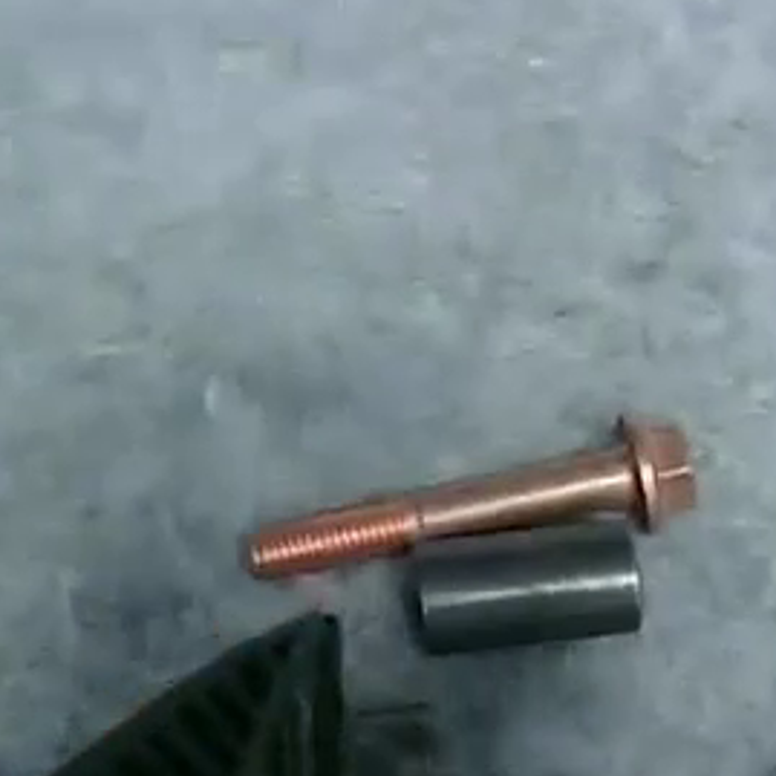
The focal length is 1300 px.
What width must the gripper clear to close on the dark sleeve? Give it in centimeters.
1.6 cm
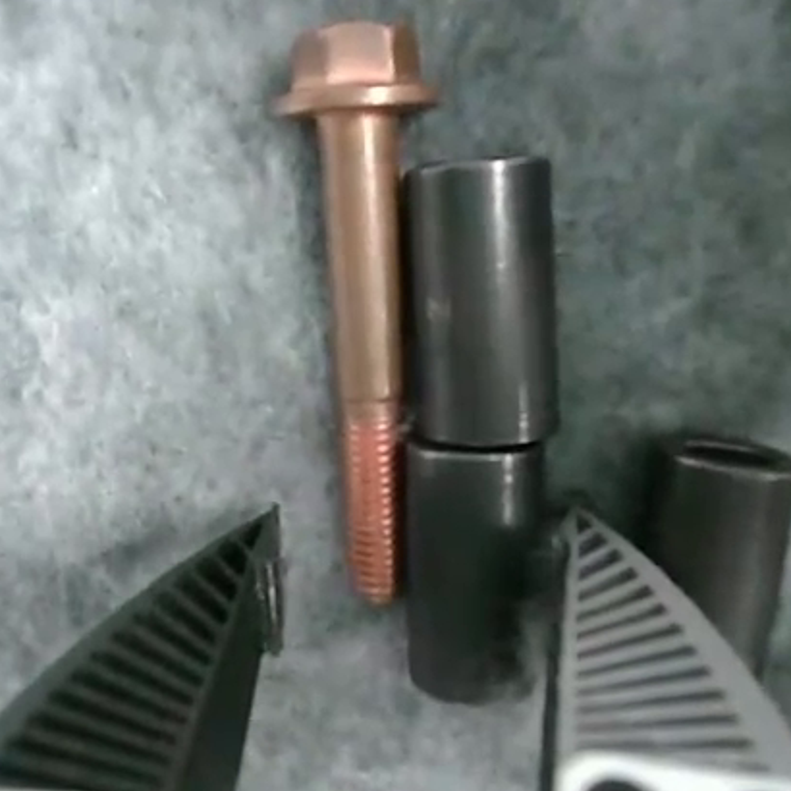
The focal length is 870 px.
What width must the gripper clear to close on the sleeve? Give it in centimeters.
1.6 cm
